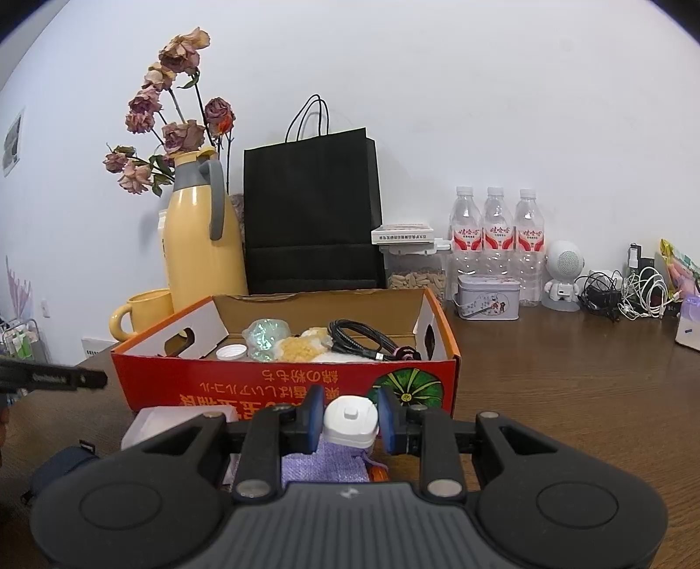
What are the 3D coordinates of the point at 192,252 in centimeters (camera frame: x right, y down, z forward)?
(-24.9, -9.9, 46.2)

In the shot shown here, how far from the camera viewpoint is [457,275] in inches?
22.99

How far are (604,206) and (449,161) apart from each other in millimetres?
360

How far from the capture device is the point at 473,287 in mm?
502

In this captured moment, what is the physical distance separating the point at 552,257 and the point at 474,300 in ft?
0.663

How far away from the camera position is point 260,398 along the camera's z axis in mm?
250

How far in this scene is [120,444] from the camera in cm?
23.5

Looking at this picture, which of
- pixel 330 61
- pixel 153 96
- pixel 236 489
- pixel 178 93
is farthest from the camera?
pixel 178 93

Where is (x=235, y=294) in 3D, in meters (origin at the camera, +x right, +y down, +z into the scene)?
(-0.175, -0.032, 0.473)

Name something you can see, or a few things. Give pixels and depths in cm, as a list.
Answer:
- white bottle [351, 421]: 11.6 cm
- yellow jug [199, 244]: 46.1 cm
- purple cloth [323, 463]: 20.5 cm
- tin [488, 297]: 49.7 cm

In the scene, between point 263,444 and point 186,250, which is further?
point 186,250

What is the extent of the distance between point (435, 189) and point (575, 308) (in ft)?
1.205

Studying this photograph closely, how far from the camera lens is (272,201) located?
569 millimetres

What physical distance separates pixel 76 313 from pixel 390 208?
4.188 feet

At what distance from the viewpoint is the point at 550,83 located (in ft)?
1.496

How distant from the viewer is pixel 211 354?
1.426ft

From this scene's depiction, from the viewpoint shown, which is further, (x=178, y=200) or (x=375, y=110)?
(x=375, y=110)

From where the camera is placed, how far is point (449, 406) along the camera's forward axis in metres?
0.234
